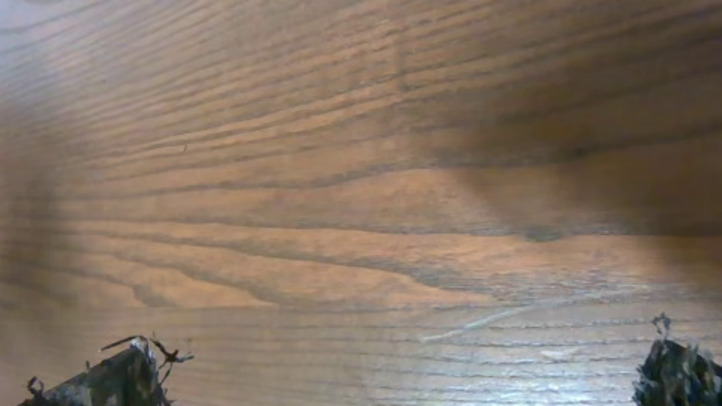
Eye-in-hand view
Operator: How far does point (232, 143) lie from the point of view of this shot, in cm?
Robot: Its depth is about 24.8 centimeters.
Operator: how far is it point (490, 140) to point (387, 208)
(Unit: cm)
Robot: About 4.9 centimeters, straight-line.
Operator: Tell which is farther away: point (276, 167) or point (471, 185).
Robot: Point (276, 167) is further away.
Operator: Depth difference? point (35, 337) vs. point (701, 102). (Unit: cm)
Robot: Point (35, 337) is farther by 19.9 centimeters.
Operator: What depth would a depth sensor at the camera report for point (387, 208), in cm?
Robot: I'd say 19.5 centimeters.
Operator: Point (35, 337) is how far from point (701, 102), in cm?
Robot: approx 39.9 centimeters
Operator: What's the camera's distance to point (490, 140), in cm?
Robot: The camera is 17.4 centimeters from point (490, 140).
